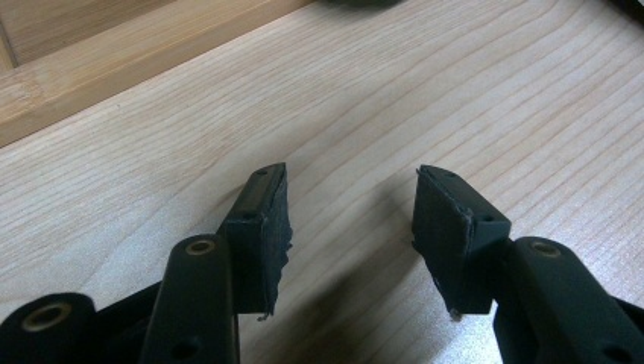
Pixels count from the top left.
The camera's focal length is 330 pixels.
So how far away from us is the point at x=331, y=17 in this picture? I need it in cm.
It's about 14.2cm away.

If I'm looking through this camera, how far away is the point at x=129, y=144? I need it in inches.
About 4.7in from the camera.

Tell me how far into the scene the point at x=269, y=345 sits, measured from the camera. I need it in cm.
The point at x=269, y=345 sits about 9.7cm away.

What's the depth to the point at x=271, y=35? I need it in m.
Roughly 0.138m from the viewpoint.

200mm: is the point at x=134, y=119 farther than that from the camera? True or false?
false

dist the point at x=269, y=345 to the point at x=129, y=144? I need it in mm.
Somewhere around 86mm.

